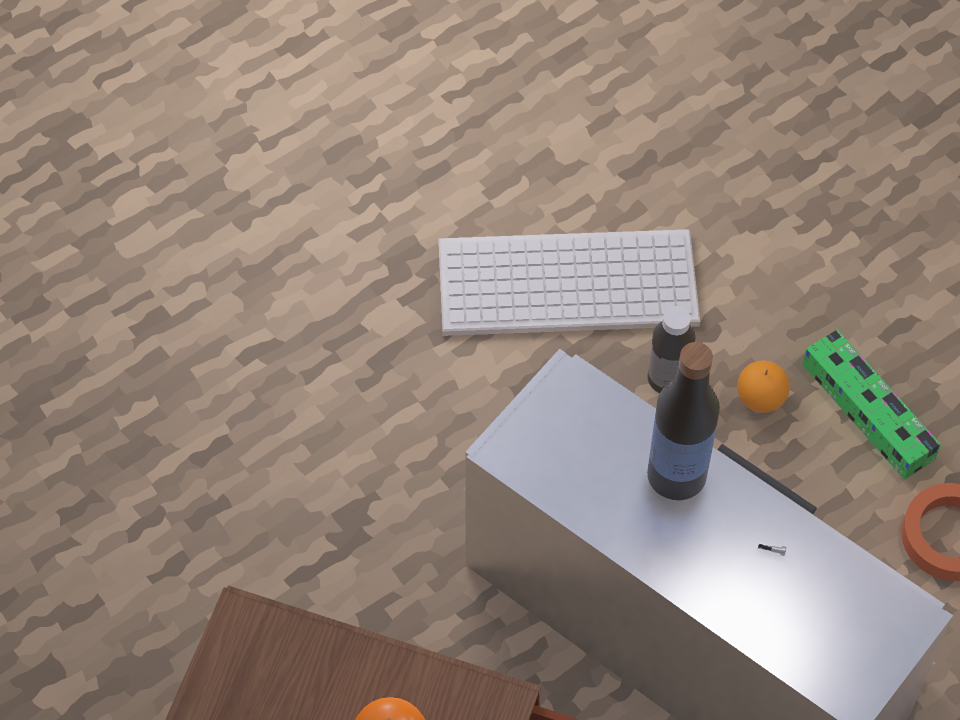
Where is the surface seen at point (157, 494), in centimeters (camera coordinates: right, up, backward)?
(-36.2, -15.1, -258.3)

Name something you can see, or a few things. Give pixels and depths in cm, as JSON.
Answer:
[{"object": "keyboard", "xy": [565, 281], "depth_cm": 270.9}]

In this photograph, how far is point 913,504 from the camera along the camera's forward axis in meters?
2.553

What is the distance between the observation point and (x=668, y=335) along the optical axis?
8.397 ft

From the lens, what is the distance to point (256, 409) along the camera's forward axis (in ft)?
8.659

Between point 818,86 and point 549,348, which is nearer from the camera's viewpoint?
point 549,348

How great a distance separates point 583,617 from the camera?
241.9 centimetres

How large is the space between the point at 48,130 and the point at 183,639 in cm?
71.2

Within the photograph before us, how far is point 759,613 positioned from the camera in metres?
2.233

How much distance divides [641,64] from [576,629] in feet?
2.618

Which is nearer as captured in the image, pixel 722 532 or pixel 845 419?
pixel 722 532

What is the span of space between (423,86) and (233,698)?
98.6 cm

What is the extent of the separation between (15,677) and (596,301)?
788 millimetres

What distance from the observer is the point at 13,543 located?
8.370 ft

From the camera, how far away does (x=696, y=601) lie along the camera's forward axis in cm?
224.0

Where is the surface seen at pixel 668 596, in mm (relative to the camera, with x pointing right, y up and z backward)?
(184, -230, -2242)

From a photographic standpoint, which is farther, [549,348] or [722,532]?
[549,348]

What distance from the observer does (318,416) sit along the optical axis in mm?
2635
